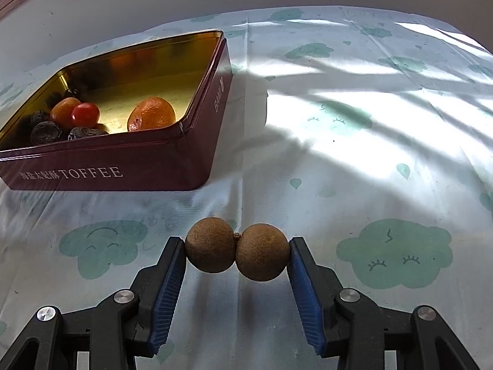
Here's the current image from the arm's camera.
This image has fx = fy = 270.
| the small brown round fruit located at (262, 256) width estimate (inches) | 0.9 |
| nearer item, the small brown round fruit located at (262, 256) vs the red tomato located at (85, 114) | small brown round fruit |
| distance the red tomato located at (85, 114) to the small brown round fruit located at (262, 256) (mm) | 232 |
